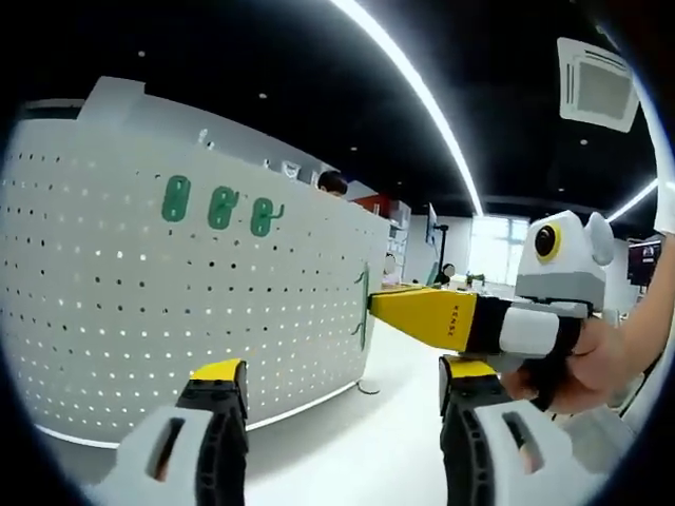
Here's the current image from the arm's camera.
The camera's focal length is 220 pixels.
viewer distance to the surface at column 466, row 226 (m): 5.0
farther from viewpoint the surface at column 238, row 261 vs the surface at column 500, row 202: surface at column 500, row 202
true distance the surface at column 243, row 136 to the surface at column 238, row 261 (m): 3.0
distance camera to the surface at column 203, row 270 (m): 0.2
depth at the surface at column 482, row 195 (m): 3.9
